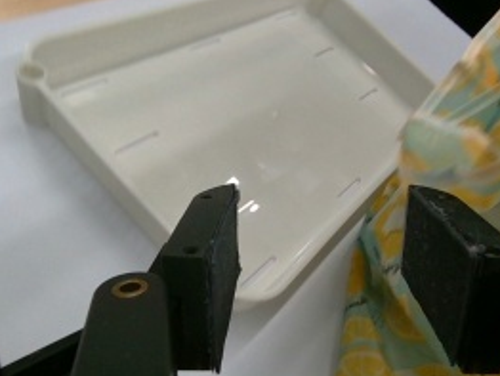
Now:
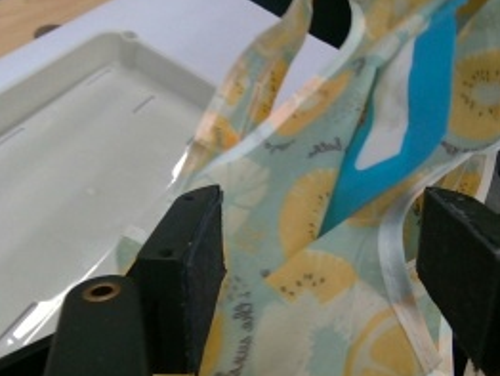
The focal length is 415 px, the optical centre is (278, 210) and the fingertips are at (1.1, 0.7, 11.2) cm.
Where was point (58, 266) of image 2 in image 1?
[238, 169]
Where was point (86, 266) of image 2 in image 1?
[264, 177]
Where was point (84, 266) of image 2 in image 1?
[263, 177]
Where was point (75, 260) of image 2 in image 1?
[254, 169]
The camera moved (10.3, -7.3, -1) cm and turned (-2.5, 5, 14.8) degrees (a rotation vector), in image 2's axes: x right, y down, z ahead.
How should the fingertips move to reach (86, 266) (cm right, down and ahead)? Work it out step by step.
Match in image 1: (264, 177)
Lens distortion: small
With the camera's turn undone = (264, 177) rotated by (2.5, -5, -14.8) degrees = (217, 168)
Shift in x = 217 - 86 = 131 px
Pixels from centre = 217 - 278 = -61 px
Depth = (focal length × move right - pixels from centre × move ahead) / shift = (415 × 10.3 - (-61) × (-1)) / 131 = (4274.5 - 61) / 131 = 4213.5 / 131 = 32.2 cm
Right of the camera = (x - centre x) × depth / focal length = (86 - 278) × 32.2 / 415 = -14.9 cm
Down from the camera = (y - centre y) × depth / focal length = (266 - 210) × 32.2 / 415 = 4.3 cm
Offset = (right, down, depth) - fingertips = (-14.9, 4.3, 32.2) - (1.1, 0.7, 11.2) = (-16.0, 3.6, 21.0) cm
Would the fingertips close on that exact spot? no
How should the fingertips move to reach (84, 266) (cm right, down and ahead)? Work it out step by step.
Match in image 1: (263, 177)
Lens distortion: small
With the camera's turn undone = (263, 177) rotated by (2.5, -5, -14.8) degrees = (216, 168)
Shift in x = 216 - 84 = 132 px
Pixels from centre = 216 - 278 = -62 px
Depth = (focal length × move right - pixels from centre × move ahead) / shift = (415 × 10.3 - (-62) × (-1)) / 132 = (4274.5 - 62) / 132 = 4212.5 / 132 = 31.9 cm
Right of the camera = (x - centre x) × depth / focal length = (84 - 278) × 31.9 / 415 = -14.9 cm
Down from the camera = (y - centre y) × depth / focal length = (266 - 210) × 31.9 / 415 = 4.3 cm
Offset = (right, down, depth) - fingertips = (-14.9, 4.3, 31.9) - (1.1, 0.7, 11.2) = (-16.0, 3.6, 20.7) cm
Would the fingertips close on that exact spot? no
